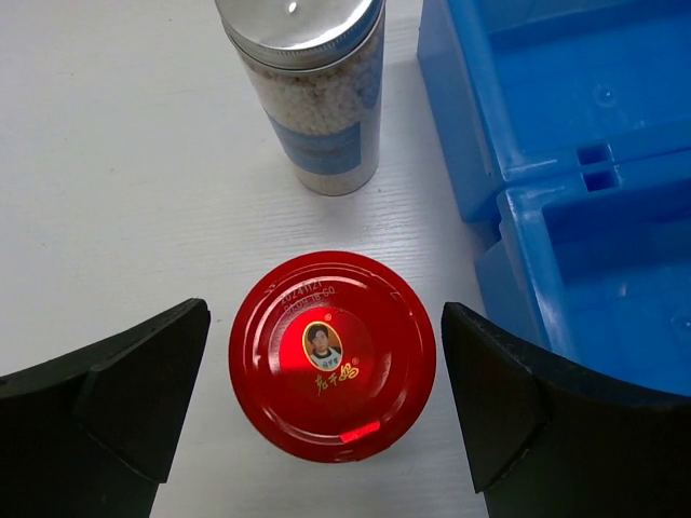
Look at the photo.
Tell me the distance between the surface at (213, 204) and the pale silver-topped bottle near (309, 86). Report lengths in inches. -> About 6.0in apart.
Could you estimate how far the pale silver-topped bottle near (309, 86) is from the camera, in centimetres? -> That's 15.7cm.
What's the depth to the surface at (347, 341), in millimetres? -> The depth is 133mm.
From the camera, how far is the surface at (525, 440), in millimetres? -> 81mm.
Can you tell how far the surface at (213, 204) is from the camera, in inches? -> Approximately 11.3in.
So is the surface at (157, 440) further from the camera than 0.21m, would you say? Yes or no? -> No
